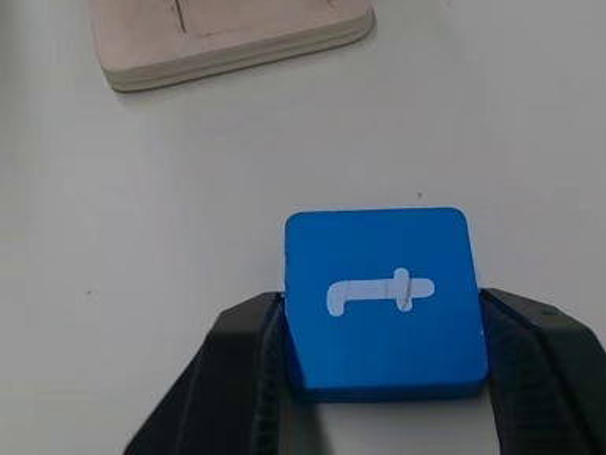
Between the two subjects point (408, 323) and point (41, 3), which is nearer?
point (408, 323)

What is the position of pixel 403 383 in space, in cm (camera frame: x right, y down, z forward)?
(1.5, 2.3, 8.9)

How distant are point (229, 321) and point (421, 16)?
9.5cm

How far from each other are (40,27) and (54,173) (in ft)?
0.140

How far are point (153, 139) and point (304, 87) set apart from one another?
0.034m

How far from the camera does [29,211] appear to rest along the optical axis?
125mm

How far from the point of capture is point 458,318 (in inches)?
3.68

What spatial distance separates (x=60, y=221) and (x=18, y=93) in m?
0.036

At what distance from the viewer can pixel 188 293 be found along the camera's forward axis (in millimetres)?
115

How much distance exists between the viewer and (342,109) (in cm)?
13.4

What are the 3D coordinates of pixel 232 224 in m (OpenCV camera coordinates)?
(-0.014, -0.001, 0.121)

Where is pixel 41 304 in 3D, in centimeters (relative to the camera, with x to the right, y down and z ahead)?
(-4.8, 1.4, 11.5)

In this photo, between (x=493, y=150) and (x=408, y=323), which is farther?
(x=493, y=150)

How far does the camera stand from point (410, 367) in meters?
0.090

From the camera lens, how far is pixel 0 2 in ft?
0.503

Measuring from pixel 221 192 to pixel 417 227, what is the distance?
1.68 inches

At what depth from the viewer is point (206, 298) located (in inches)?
4.50

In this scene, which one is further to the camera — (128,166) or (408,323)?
(128,166)

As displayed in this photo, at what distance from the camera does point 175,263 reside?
0.118 metres

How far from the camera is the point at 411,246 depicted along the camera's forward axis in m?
0.099

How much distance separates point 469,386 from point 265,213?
0.052m
